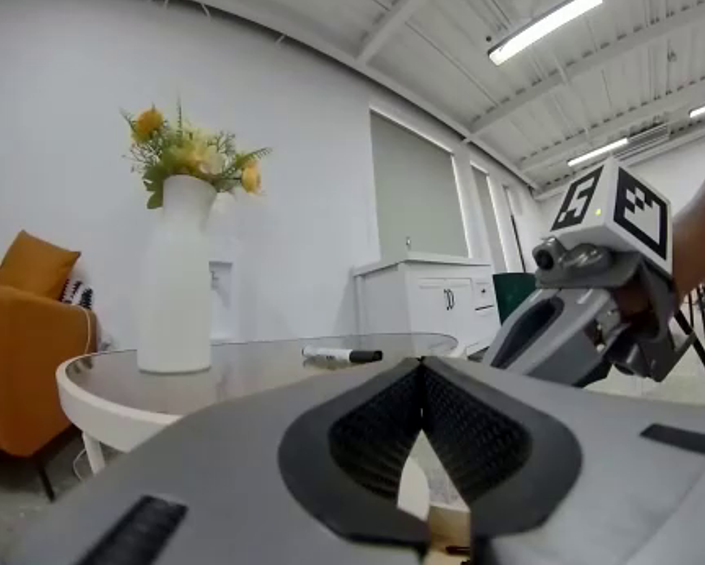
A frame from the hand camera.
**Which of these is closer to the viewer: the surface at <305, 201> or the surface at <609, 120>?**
the surface at <305, 201>

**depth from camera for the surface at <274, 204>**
about 1.48 m

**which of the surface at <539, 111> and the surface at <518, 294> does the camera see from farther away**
the surface at <539, 111>

